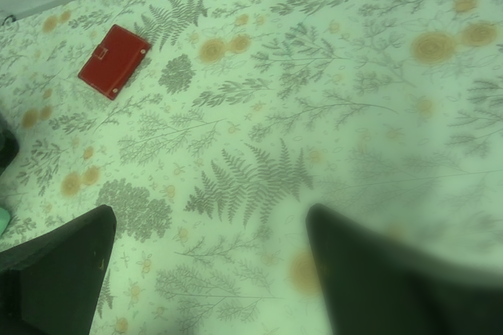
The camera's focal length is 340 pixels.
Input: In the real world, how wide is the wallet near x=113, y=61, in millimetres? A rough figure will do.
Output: 103
